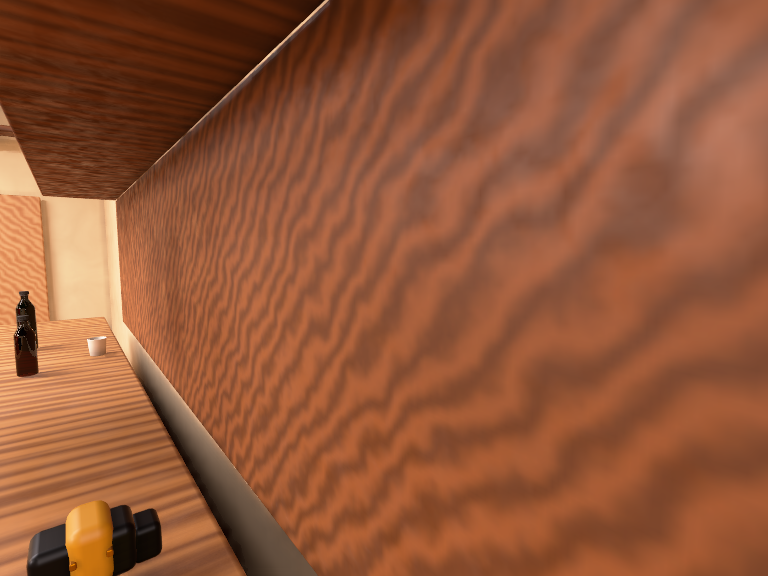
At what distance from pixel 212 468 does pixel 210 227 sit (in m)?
0.687

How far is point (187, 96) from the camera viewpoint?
0.613 meters

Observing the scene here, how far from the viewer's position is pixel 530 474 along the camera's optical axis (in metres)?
0.232

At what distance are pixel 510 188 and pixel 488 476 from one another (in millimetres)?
178

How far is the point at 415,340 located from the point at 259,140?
0.361 meters

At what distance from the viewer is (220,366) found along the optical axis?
0.713 m

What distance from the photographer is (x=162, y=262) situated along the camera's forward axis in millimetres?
1090

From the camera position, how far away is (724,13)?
15.3 cm

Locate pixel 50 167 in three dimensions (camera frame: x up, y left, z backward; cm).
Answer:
(34.6, 95.8, -116.0)

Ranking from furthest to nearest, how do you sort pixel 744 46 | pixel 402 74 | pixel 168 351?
1. pixel 168 351
2. pixel 402 74
3. pixel 744 46

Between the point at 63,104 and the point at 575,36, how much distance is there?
0.777m

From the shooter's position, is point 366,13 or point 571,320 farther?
point 366,13

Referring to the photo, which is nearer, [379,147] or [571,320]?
[571,320]

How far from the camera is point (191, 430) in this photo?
122.7cm

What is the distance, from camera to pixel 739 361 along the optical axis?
15.6 cm

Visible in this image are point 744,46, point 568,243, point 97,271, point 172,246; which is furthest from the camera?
point 97,271

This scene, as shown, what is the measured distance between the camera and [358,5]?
334mm

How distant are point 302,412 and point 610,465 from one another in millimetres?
340

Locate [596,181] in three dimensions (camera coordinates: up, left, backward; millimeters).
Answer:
(51, -102, -194)

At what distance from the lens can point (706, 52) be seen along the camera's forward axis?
0.519 feet

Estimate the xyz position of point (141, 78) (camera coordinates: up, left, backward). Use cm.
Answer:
(28.4, 32.9, -54.9)

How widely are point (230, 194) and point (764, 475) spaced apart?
63.5 centimetres

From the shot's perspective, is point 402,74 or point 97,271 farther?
point 97,271
